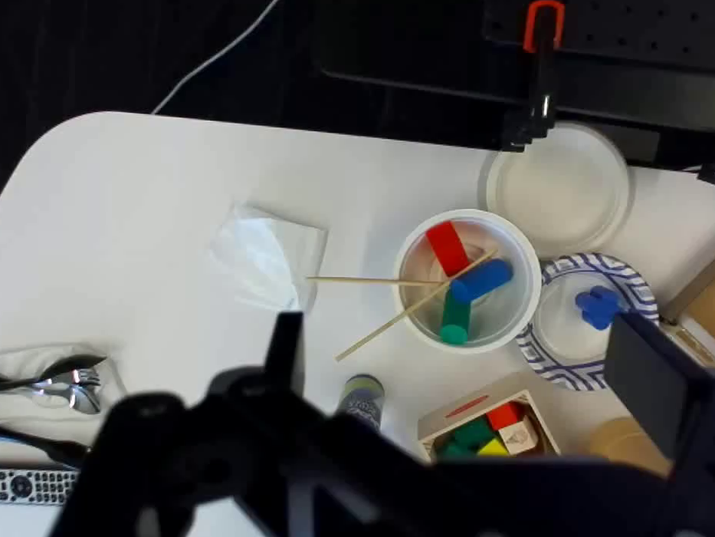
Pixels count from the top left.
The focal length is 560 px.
I'd like to know the distance between the blue bottle at column 362, row 401 and the spot at pixel column 349, row 21. Roughly is fine. Reply in plain English.
=> ~38 cm
I'd like to know the distance between the napkin at column 271, row 256 and the white bowl at column 502, row 314. Roughly is fine. Reply in plain English.
=> ~27 cm
I'd like to know the distance between the spot at pixel column 369, row 222 and the spot at pixel column 608, row 250. Roughly is fine. Reply in plain English.
=> ~27 cm
I'd like to know the distance between the spot at pixel column 696, row 320 and the spot at pixel column 641, row 505. Roughly is fine. Reply in plain English.
=> ~63 cm
I'd like to know the distance between the spot at pixel column 70, row 444 and the spot at pixel column 155, row 374. Roughly is fine. Reply in plain English.
=> ~14 cm
